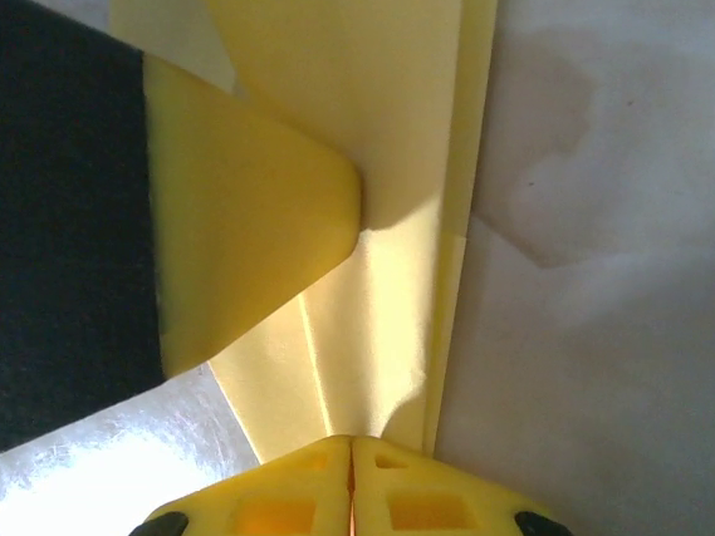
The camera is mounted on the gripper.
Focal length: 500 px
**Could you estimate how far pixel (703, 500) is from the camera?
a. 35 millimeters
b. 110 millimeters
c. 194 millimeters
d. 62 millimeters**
d

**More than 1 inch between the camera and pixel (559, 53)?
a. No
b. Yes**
b

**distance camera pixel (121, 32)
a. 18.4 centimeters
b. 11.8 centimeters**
b

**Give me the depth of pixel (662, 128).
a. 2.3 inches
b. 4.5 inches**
a

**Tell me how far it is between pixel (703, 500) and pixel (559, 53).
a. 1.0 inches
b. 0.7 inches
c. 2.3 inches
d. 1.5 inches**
c

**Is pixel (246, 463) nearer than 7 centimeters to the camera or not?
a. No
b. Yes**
a

